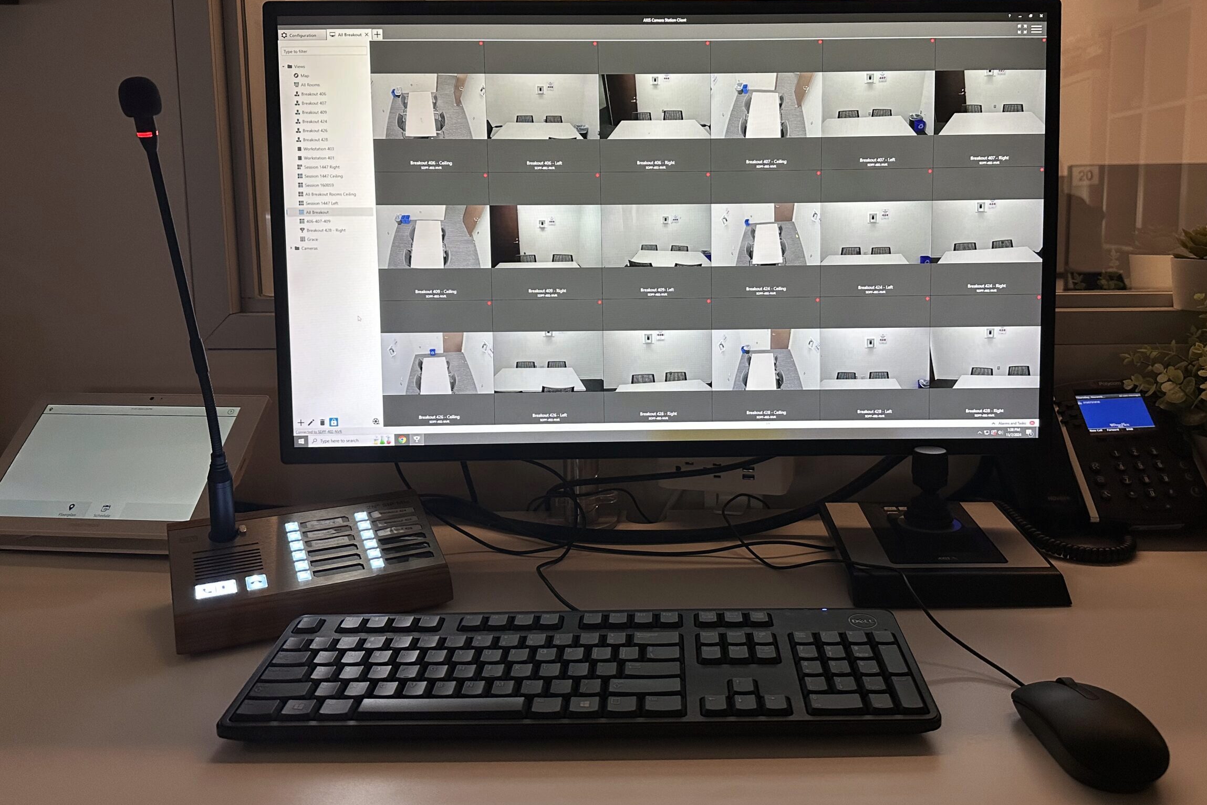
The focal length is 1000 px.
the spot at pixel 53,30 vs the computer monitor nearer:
The computer monitor
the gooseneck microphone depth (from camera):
29.9 inches
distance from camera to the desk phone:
35.0 inches
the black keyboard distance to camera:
23.8 inches
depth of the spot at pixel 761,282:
31.7 inches
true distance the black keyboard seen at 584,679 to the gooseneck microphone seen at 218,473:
13.6 inches
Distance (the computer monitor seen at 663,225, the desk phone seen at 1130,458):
18.3 inches
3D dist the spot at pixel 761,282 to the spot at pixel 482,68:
11.0 inches
